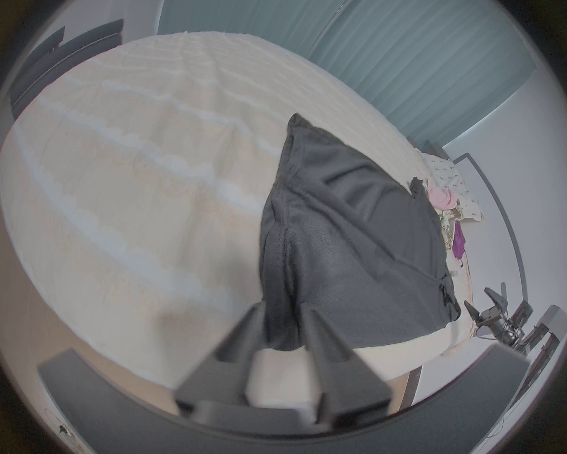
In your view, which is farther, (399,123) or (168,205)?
(399,123)

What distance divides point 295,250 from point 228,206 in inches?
2.47

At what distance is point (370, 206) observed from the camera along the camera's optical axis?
0.20 meters

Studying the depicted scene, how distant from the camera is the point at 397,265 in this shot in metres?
0.19

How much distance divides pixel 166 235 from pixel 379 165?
1.292ft

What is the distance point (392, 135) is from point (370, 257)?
80.9 centimetres

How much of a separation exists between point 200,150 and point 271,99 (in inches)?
7.02

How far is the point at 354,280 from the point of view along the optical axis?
14.2cm

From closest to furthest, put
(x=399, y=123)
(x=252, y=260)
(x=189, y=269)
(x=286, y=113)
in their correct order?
(x=189, y=269) < (x=252, y=260) < (x=286, y=113) < (x=399, y=123)

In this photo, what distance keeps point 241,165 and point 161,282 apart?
110 mm

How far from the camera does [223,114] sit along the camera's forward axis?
14.6 centimetres

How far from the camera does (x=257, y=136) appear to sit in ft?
0.51

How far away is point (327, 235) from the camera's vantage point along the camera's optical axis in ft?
0.48

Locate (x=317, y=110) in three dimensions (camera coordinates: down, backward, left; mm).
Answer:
(-243, -269, -73)

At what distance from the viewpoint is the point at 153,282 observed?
7.0 centimetres

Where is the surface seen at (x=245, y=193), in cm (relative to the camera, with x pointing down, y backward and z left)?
(-2.7, -12.1, 3.0)

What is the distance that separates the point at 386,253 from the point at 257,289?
7.31 inches

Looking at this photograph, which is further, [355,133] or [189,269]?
[355,133]

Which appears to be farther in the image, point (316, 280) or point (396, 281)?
point (396, 281)

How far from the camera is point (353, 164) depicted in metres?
0.22

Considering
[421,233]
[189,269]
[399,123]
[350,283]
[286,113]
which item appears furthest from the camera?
[399,123]

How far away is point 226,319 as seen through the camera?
8.2 cm

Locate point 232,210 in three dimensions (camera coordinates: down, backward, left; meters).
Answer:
(-0.012, -0.111, 0.037)
